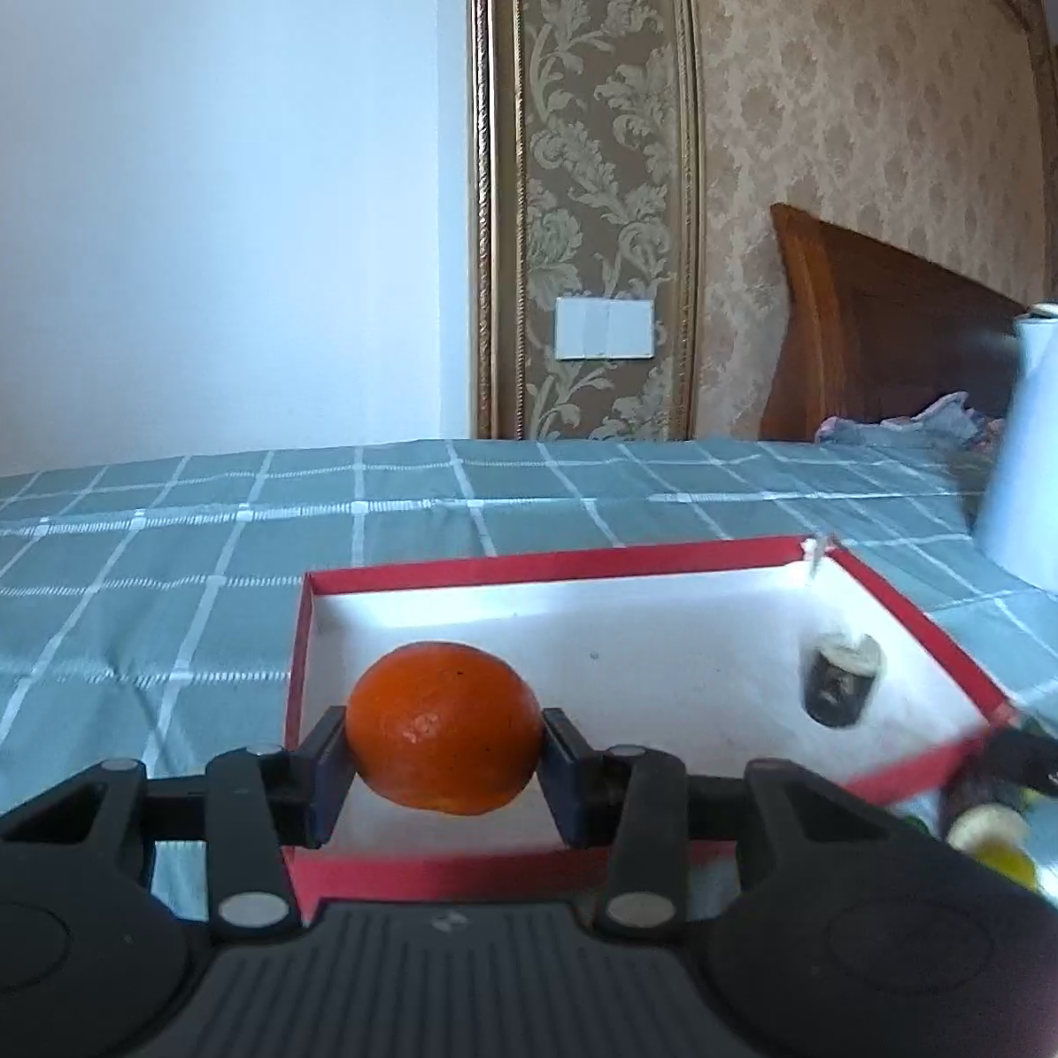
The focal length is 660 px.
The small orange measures 4.0 cm across.
